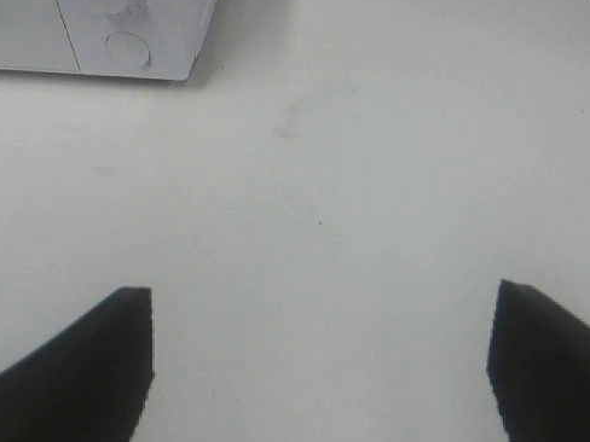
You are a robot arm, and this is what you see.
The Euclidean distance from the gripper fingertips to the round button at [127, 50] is 43.5 centimeters.
